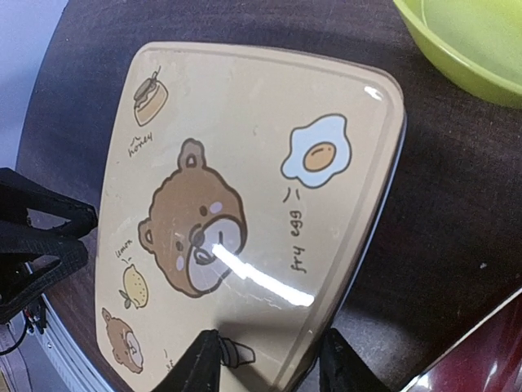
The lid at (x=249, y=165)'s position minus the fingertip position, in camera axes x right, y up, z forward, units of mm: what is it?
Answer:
[-6, 63, -9]
